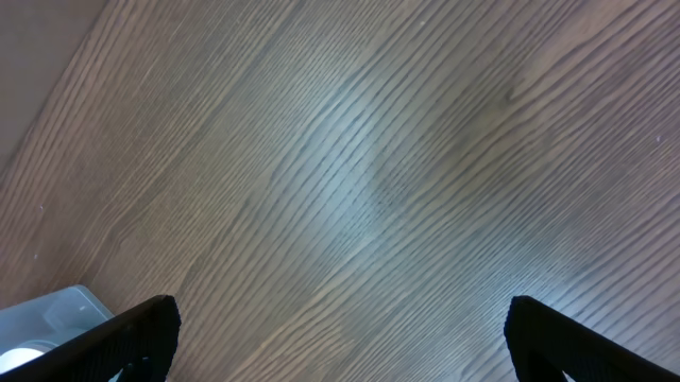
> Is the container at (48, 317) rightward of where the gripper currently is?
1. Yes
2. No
2
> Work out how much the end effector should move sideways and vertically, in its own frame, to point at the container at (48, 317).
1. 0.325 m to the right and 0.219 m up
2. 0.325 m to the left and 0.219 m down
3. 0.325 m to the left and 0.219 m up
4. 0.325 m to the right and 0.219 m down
2
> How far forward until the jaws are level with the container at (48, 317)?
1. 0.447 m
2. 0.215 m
2
